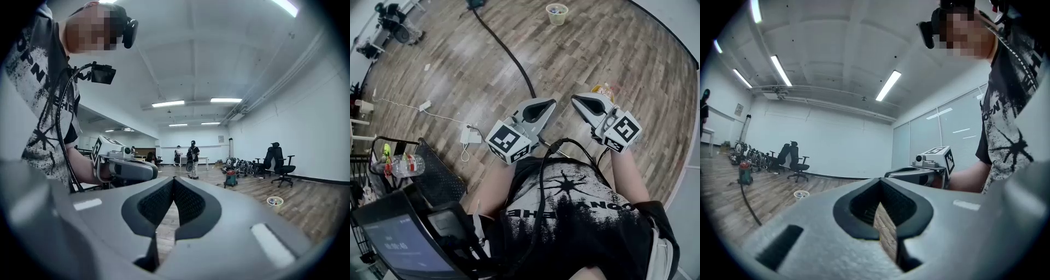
Can you tell me which is farther away, point (x=854, y=142) or point (x=941, y=133)?
[A] point (x=854, y=142)
[B] point (x=941, y=133)
A
From this vantage point, how far off is point (x=829, y=123)?
[A] 3.0 m
[B] 1.6 m
A
What depth does the camera see point (x=805, y=165) at?
[A] 2.1 m
[B] 1.0 m
A
What depth does the camera see point (x=912, y=75) at?
[A] 2.2 m
[B] 6.2 m
[C] 3.7 m
[D] 1.3 m
A
